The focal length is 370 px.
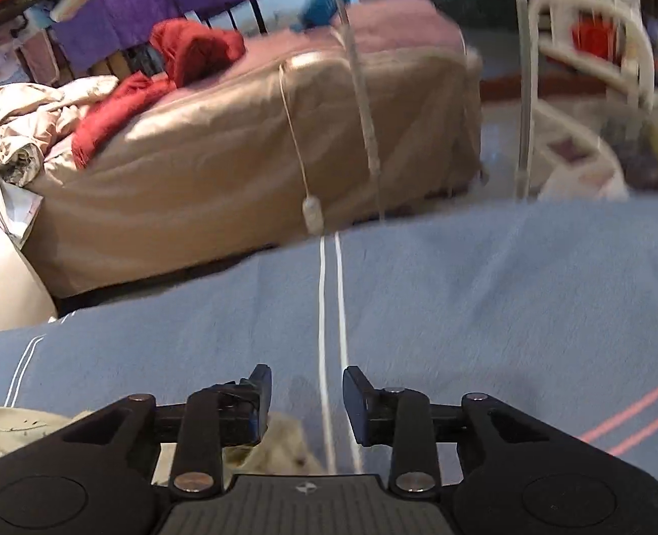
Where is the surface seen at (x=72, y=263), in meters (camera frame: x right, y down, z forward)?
(-0.808, -0.018, 0.988)

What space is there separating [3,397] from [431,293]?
1.267 ft

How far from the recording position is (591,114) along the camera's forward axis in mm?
669

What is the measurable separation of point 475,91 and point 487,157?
442mm

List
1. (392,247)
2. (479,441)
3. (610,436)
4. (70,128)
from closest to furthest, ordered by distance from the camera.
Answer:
(479,441) < (610,436) < (392,247) < (70,128)

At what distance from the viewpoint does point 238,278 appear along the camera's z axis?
0.291m

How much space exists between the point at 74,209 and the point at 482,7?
3.071 meters

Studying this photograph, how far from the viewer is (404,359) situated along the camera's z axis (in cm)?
19.7

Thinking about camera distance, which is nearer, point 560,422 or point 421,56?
point 560,422

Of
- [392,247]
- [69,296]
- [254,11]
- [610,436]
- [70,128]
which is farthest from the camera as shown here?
[254,11]

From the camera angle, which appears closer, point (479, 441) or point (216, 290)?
point (479, 441)

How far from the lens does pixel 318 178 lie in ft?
2.949

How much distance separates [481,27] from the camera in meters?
2.388

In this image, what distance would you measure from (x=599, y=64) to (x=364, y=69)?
47.8 centimetres

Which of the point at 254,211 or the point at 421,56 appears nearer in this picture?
the point at 421,56

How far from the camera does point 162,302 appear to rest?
0.289m

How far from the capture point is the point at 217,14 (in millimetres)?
1342

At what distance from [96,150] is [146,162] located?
14.8 cm

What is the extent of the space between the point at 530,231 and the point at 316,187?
0.743 metres

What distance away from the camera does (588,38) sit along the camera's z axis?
1.503 feet

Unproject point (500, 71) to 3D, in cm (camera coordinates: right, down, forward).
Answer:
(98.0, -110.6, 176.3)

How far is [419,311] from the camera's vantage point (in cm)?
21.5

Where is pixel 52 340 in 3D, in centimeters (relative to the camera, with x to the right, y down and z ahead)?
(-25.8, 6.7, 27.9)
